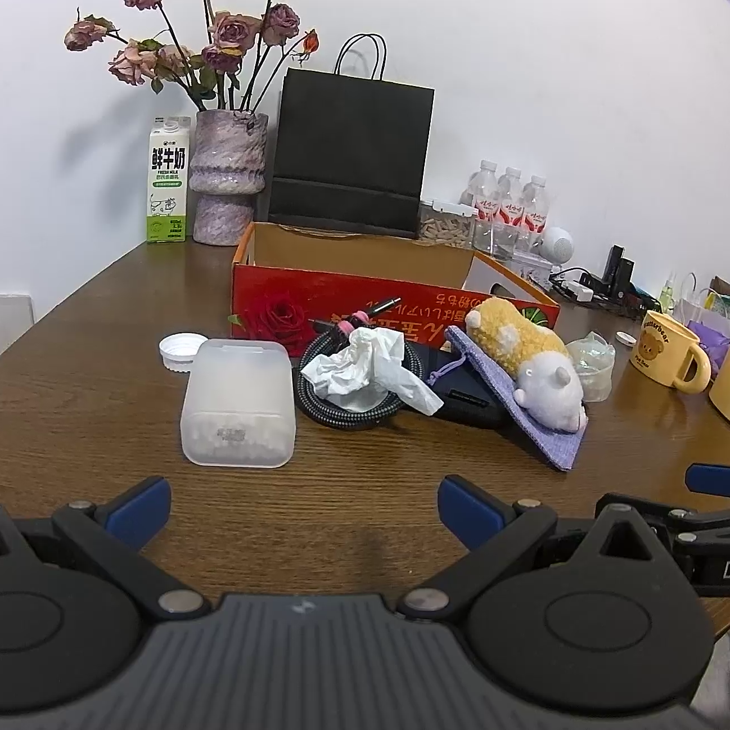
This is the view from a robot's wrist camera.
Reading the picture like a line of English text, which of the crumpled tissue or the white bottle cap at 181,347 would you reach last? the crumpled tissue
Is the claim 'the frosted plastic case at 239,400 is not on the left side of the photo' correct? no
Cutting the print down the middle and keeping only the left piece, would you still have most of the purple cloth bag at 540,432? no
Which side of the white bottle cap at 181,347, left or right in the camera view, faces away from the dark pouch? left
Compared with the spot now at the image centre, does the purple cloth bag at 540,432 slip out of the picture earlier or later when the camera turns right? later
